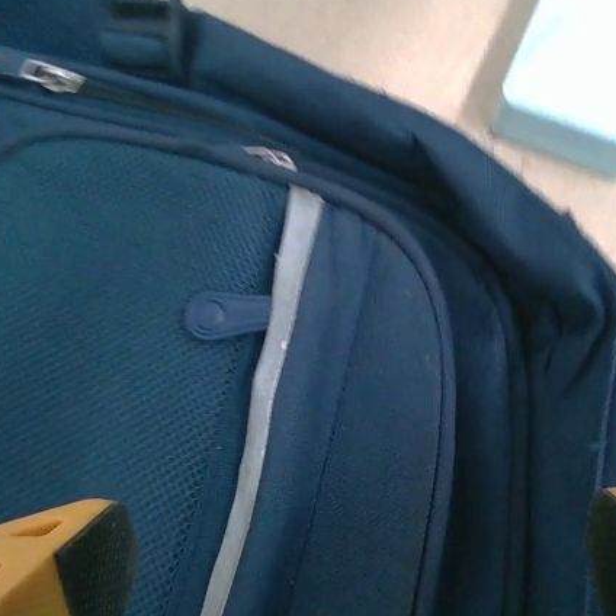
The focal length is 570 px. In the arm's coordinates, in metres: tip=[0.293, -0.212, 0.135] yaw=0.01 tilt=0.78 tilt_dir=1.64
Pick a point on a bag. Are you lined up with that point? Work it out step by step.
Bag: at (369, 404)
Going straight down, the gripper lands at: (364, 512)
Gap right in the picture ≈ 0.001 m
Gap up in the picture ≈ 0.026 m
Picture right, in the arm's axes = (cos(yaw), sin(yaw)) = (cos(0.01), sin(0.01)) = (1.000, 0.010)
Picture up, in the arm's axes = (-sin(yaw), cos(yaw)) = (-0.010, 1.000)
Move = gap right * picture right + gap up * picture up = 0.001 * (1.000, 0.010) + 0.026 * (-0.010, 1.000) = (0.001, 0.026) m
Goal = tip + move = (0.293, -0.212) + (0.001, 0.026) = (0.294, -0.186) m
Distance to move = sqrt(0.001^2 + 0.026^2) = 0.026 m
Lined up (within 0.02 m)? 0.026 >= 0.02, so no
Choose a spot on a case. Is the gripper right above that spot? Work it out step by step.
Case: at (602, 61)
Going straight down, the gripper lands at: (364, 512)
Gap right in the picture ≈ 0.095 m
Gap up in the picture ≈ 0.173 m
Picture right, in the arm's axes = (cos(yaw), sin(yaw)) = (cos(0.01), sin(0.01)) = (1.000, 0.010)
Picture up, in the arm's axes = (-sin(yaw), cos(yaw)) = (-0.010, 1.000)
Move = gap right * picture right + gap up * picture up = 0.095 * (1.000, 0.010) + 0.173 * (-0.010, 1.000) = (0.093, 0.174) m
Goal = tip + move = (0.293, -0.212) + (0.093, 0.174) = (0.386, -0.038) m
Distance to move = sqrt(0.093^2 + 0.174^2) = 0.197 m
Lined up (within 0.02 m)? 0.197 >= 0.02, so no
